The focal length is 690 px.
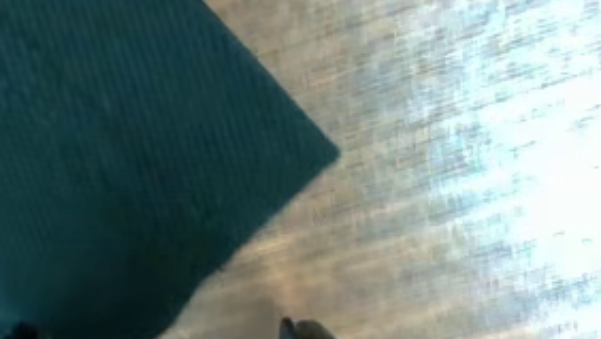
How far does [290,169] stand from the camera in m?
0.09

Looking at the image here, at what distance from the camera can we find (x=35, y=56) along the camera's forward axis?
0.08 metres

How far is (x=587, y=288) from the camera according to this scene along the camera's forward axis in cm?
11.5

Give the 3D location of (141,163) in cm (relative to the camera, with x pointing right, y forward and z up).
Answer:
(-2.1, 9.0, 0.1)

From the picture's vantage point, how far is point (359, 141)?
0.311 ft

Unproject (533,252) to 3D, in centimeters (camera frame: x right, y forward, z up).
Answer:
(3.3, 10.9, -1.2)

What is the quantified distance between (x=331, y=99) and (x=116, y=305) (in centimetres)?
4.2

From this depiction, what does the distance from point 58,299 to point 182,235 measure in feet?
0.07

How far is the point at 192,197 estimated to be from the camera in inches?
3.69

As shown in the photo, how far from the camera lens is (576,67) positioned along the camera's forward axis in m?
0.10

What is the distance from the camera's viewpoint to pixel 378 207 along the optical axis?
0.10 metres

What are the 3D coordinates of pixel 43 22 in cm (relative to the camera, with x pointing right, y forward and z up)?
(-3.2, 8.1, 1.8)

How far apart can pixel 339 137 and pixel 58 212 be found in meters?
0.04

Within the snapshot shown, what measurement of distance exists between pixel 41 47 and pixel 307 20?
3.4 cm

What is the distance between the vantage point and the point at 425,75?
93mm

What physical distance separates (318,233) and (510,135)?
2.9cm

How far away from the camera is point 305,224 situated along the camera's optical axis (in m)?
0.10

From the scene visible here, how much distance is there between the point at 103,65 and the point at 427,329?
0.06 m
